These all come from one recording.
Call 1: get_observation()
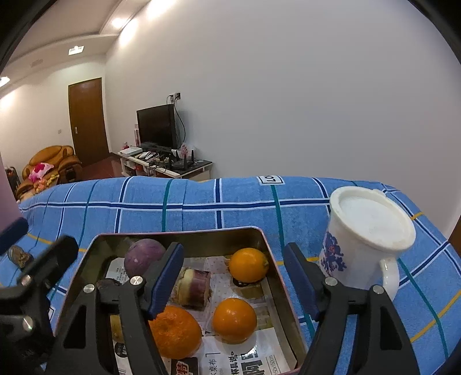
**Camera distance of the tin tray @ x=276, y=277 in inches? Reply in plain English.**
That's 5.4 inches.

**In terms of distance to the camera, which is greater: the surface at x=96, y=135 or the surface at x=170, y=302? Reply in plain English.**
It would be the surface at x=96, y=135.

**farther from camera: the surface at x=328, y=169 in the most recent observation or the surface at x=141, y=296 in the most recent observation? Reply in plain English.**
I'd go with the surface at x=328, y=169 in the most recent observation.

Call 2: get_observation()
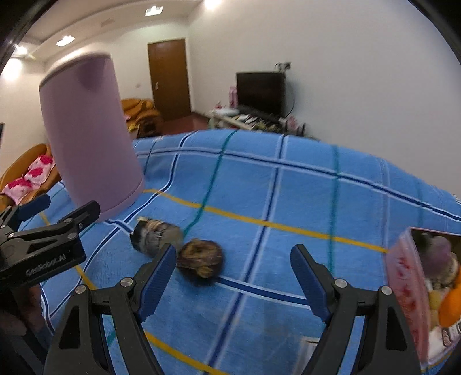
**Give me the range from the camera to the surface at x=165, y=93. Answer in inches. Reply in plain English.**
Maybe 132.2 inches.

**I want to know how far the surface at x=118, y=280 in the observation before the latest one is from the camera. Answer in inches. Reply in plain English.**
That's 6.4 inches.

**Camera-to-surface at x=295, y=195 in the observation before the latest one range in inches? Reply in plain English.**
About 9.3 inches.

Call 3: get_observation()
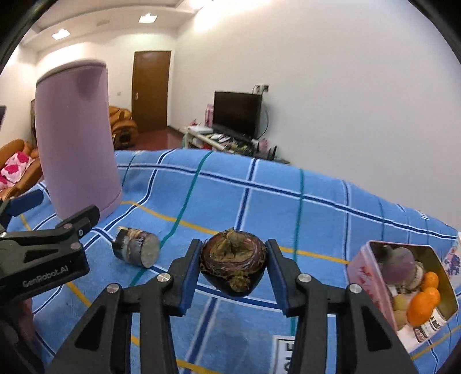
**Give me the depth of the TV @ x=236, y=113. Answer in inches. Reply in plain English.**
The camera is 66.3 inches from the TV @ x=236, y=113.

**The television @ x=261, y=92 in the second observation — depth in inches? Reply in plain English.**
It's 59.5 inches away.

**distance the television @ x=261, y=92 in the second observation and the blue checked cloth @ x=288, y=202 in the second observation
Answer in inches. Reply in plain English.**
Straight line: 66.9 inches.

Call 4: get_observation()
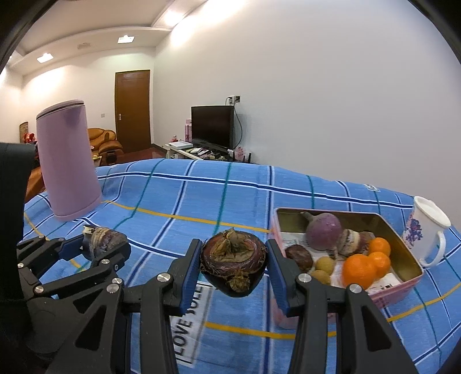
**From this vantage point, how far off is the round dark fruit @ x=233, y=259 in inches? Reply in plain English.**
3.8 inches from the camera.

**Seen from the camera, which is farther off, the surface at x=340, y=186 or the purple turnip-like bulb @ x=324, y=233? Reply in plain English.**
the surface at x=340, y=186

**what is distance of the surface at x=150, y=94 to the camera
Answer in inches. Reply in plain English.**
Looks like 135.5 inches.

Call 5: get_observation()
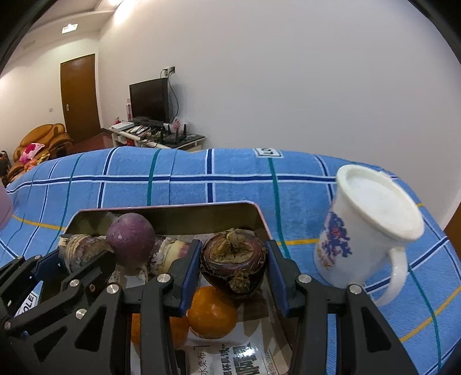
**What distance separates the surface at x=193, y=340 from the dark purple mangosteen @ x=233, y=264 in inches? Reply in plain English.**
I get 3.0 inches.

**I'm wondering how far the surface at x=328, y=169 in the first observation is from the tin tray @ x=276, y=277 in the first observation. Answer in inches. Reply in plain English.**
That's roughly 39.4 inches.

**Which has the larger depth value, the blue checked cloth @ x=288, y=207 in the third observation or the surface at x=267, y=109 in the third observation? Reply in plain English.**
I'd go with the surface at x=267, y=109 in the third observation.

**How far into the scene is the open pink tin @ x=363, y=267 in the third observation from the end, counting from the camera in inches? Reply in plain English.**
Estimated at 5.9 inches.

